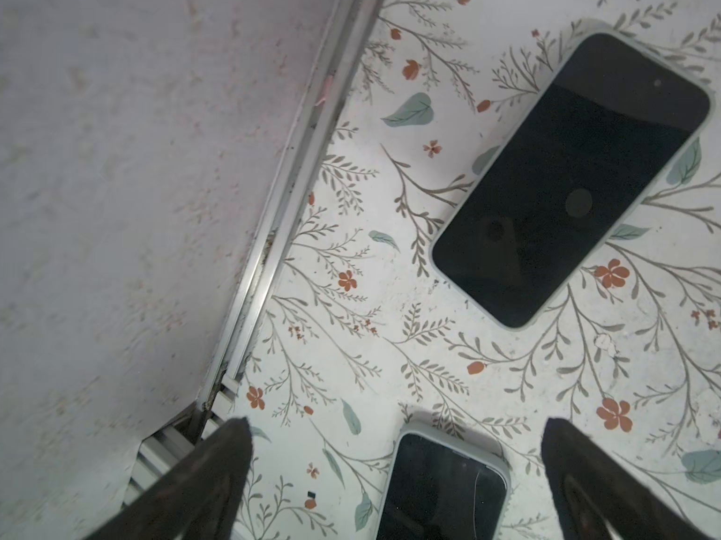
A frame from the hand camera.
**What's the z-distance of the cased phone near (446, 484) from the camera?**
19.9 centimeters

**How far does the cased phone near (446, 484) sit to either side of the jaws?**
right: 3.3 centimeters

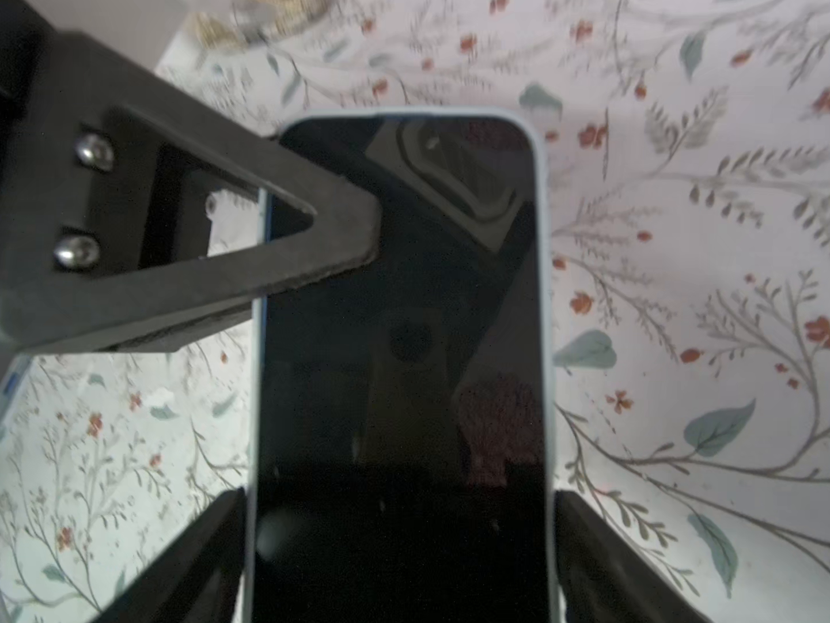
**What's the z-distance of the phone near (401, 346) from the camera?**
9.6 centimeters

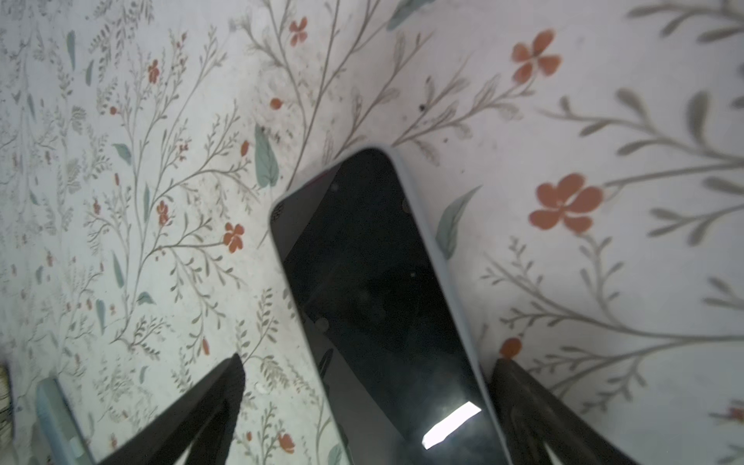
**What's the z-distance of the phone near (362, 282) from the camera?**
11.2 centimeters

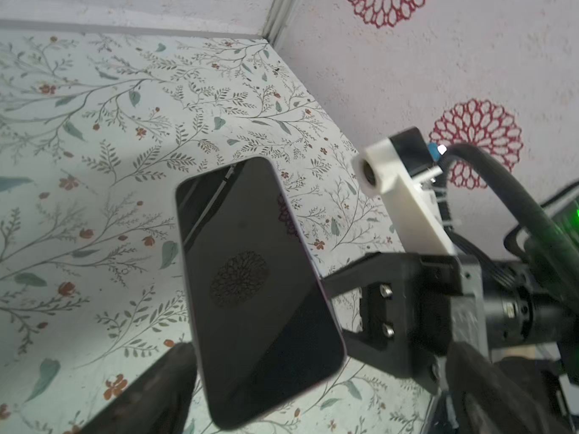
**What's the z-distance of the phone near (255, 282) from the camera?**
16.1 centimeters

